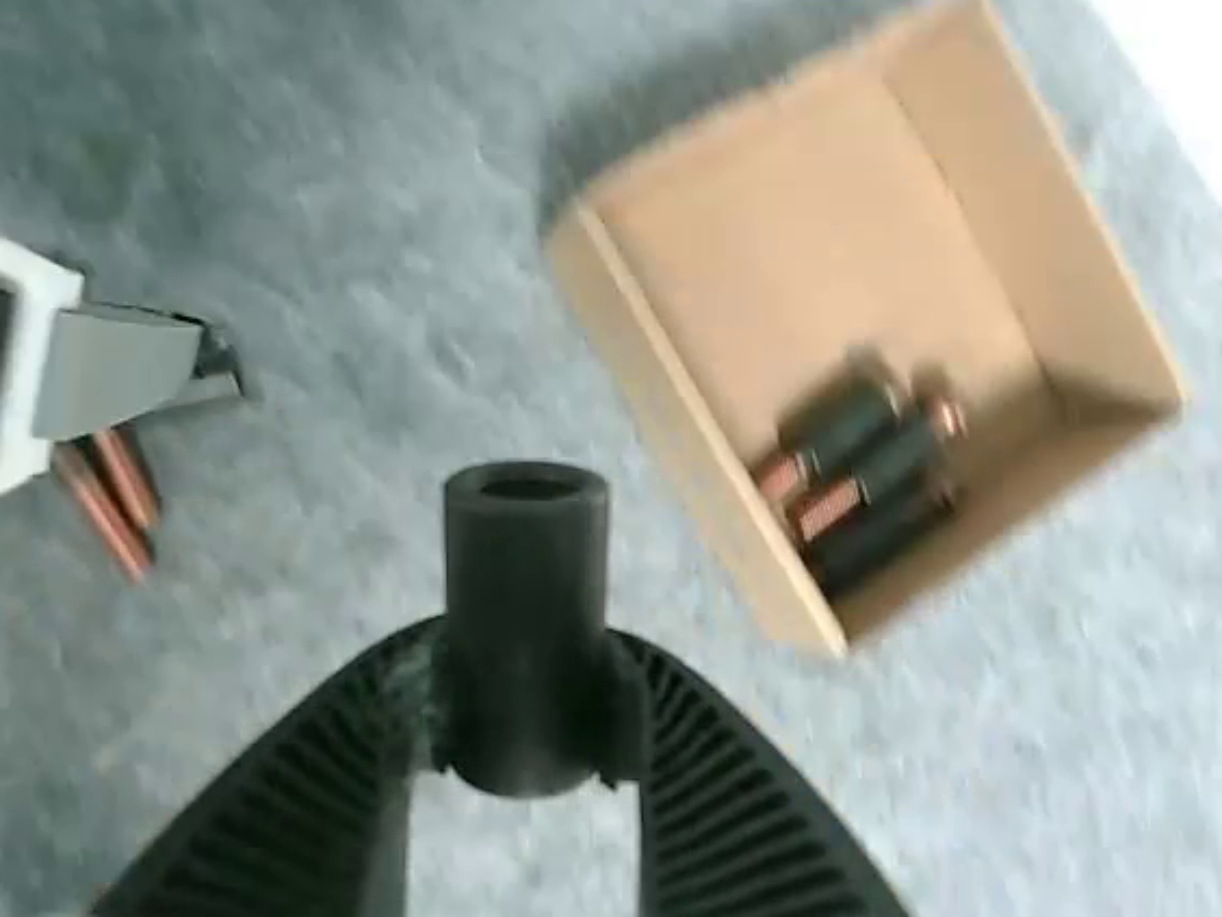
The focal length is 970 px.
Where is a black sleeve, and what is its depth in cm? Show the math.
Pixel: (525, 621)
Endpoints: (536, 460), (536, 796)
Apparent size = 796 - 460 = 336 px
True size: about 4.0 cm
Distance = focal length * true size / apparent size = 970 * 4.0 / 336 = 11.5 cm
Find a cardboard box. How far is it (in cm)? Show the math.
Pixel: (791, 250)
Endpoints: (653, 447), (1091, 205)
Apparent size = sqrt((1091 - 653)^2 + (447 - 205)^2) = 500 px
True size: about 15.5 cm
Distance = focal length * true size / apparent size = 970 * 15.5 / 500 = 30.1 cm
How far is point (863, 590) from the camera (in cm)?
31.5
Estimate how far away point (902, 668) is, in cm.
33.9
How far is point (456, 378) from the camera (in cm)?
30.5
